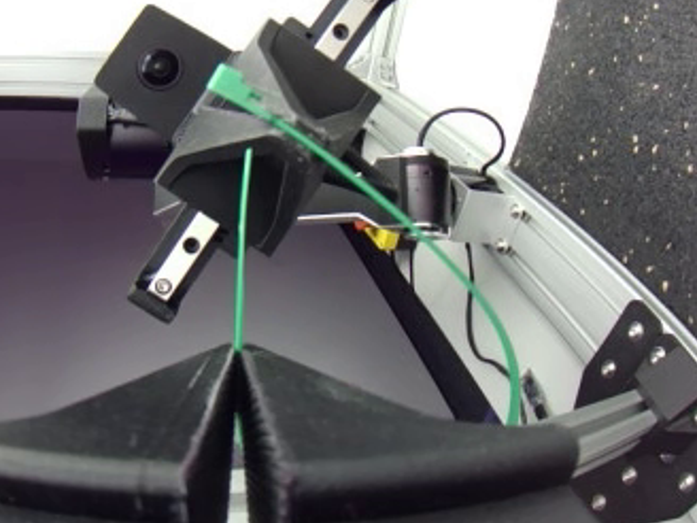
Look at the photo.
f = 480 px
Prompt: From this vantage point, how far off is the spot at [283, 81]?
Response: 12.2 centimeters

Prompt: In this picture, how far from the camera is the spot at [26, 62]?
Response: 54.8 centimeters

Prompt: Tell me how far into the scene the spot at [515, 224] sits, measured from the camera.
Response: 46.6 centimeters

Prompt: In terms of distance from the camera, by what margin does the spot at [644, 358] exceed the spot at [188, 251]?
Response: 13.7 centimeters

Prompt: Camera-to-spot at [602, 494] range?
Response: 32.7 centimeters

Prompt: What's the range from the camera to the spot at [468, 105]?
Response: 58.5 centimeters

